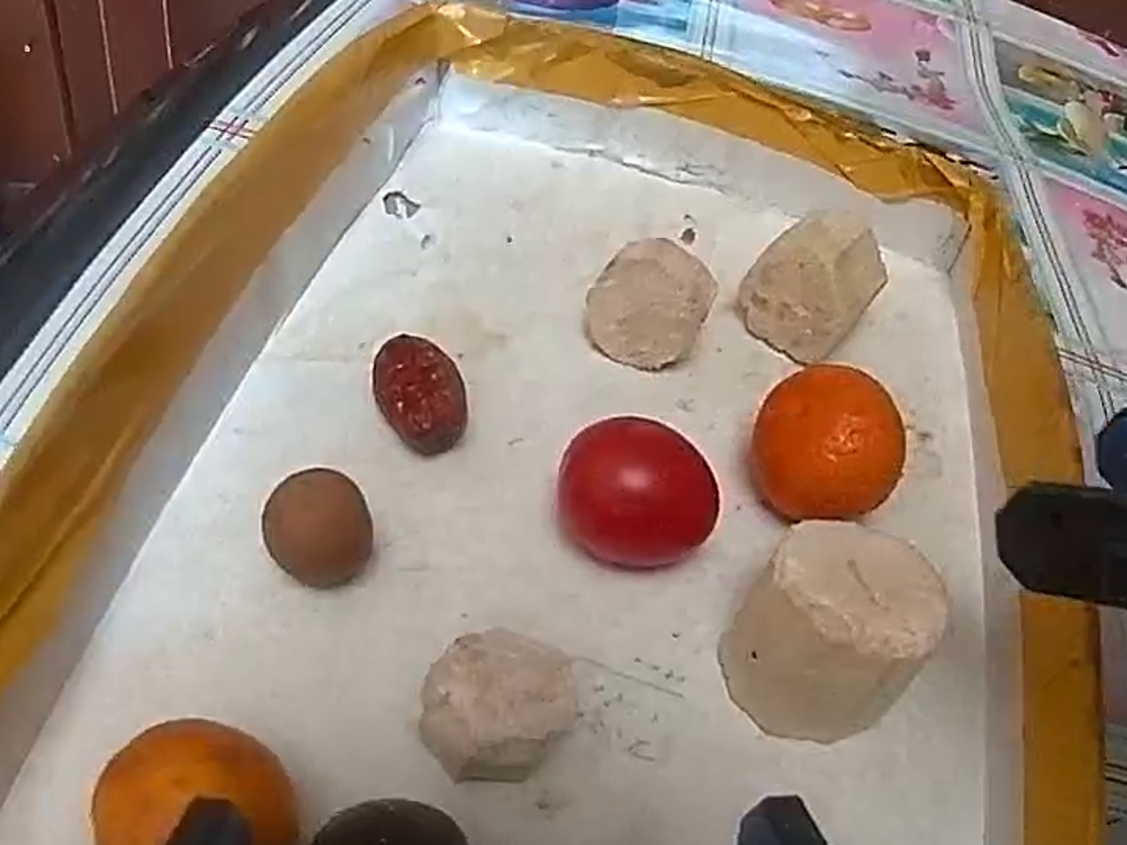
Can you tell me whether the brown round fruit at (318, 528) or the tomato at (640, 499) is smaller in real life?
Answer: The brown round fruit.
Across the image, toward the tomato at (640, 499), which way does the brown round fruit at (318, 528) need to go? Left or right?
Answer: Right.
The red date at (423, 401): which way does the tomato at (640, 499) have to move to get there, right or left?
Answer: Left.
For the brown round fruit at (318, 528) to reach the red date, which vertical direction in the image does it need to move?
Answer: Up.
